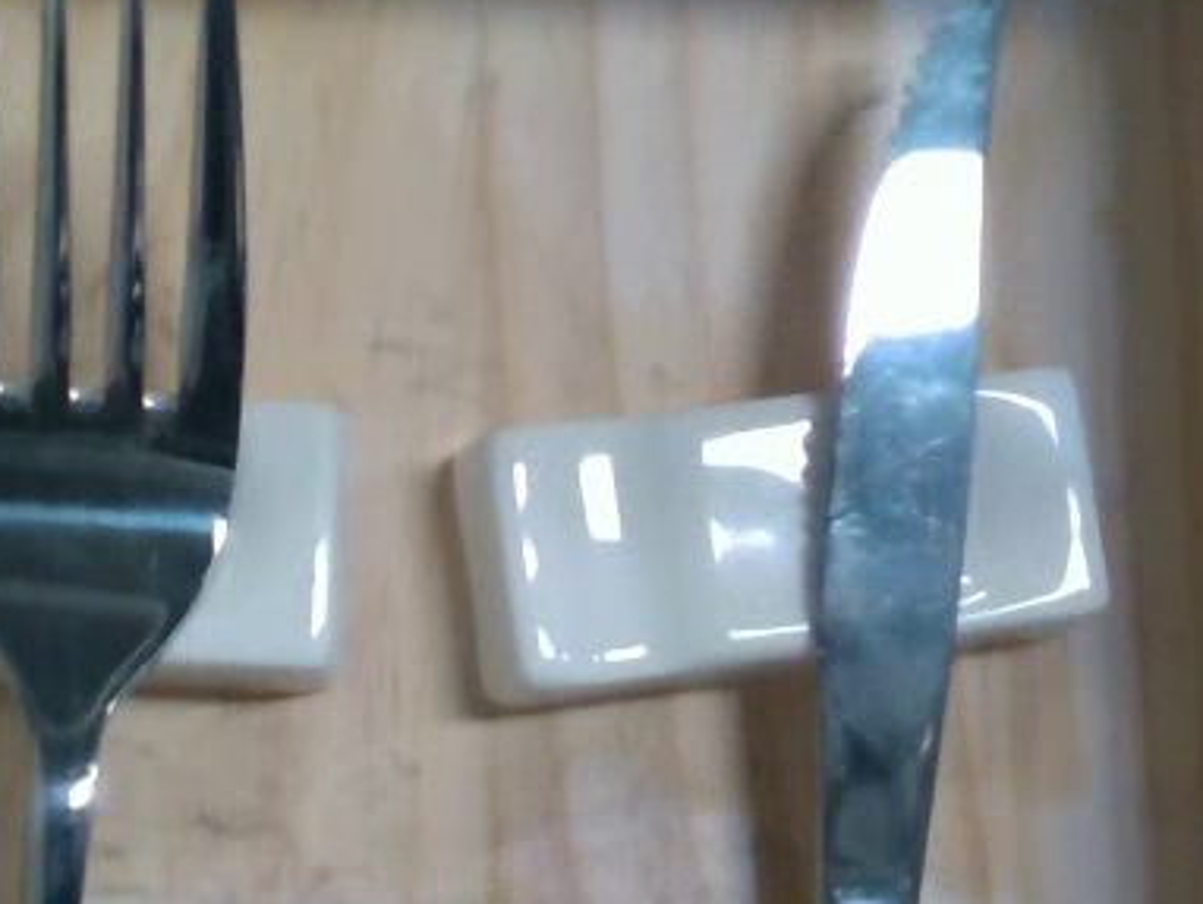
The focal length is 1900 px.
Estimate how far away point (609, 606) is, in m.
0.223
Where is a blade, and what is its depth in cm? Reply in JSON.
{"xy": [892, 549], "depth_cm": 22.8}
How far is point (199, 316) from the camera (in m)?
0.210
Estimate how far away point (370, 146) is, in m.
0.240
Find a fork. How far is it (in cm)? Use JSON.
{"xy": [80, 502], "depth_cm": 20.8}
